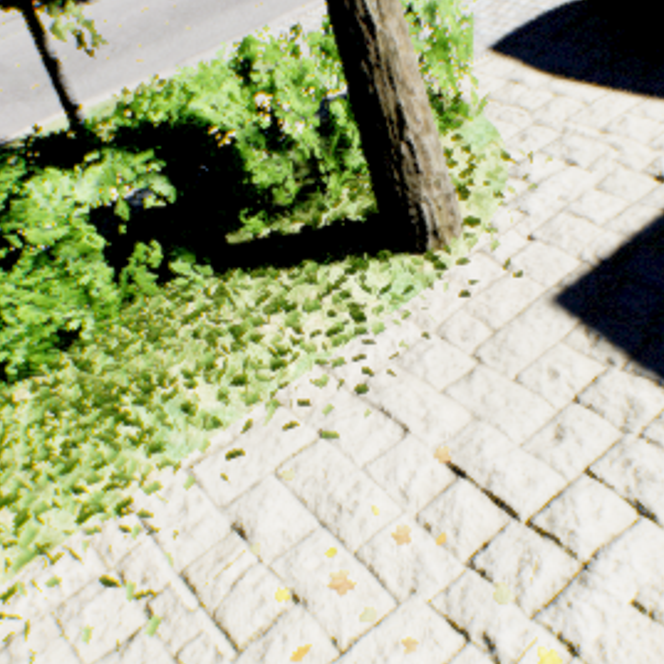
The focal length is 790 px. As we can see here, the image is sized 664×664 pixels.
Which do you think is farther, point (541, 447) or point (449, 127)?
point (449, 127)

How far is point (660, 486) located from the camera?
13.6ft

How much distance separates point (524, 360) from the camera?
16.6 feet

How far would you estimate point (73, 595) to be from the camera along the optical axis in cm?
449

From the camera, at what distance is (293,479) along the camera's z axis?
4750mm

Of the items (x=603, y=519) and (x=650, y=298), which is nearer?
(x=603, y=519)

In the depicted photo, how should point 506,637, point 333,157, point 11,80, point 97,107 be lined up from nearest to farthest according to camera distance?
point 506,637 → point 333,157 → point 97,107 → point 11,80

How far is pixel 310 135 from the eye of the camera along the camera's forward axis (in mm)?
6639

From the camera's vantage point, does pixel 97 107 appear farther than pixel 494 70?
Yes

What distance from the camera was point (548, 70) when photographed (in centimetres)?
807

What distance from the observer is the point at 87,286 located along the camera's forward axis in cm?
606

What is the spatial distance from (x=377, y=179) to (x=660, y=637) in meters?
3.60

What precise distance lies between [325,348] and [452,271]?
45.6 inches

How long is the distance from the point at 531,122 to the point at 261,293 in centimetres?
318

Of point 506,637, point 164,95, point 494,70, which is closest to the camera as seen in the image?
point 506,637

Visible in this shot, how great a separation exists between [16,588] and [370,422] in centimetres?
221

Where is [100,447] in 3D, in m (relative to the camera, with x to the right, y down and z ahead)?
(-1.51, 0.74, 5.34)

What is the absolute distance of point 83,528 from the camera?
4834 mm

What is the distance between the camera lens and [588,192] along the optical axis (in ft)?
20.6

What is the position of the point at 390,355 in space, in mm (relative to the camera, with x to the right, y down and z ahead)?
(406, 146, 5364)

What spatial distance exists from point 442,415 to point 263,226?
280 centimetres

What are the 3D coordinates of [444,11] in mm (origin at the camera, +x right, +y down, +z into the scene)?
(1038, -2931, 7035)

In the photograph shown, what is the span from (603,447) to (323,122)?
15.9ft
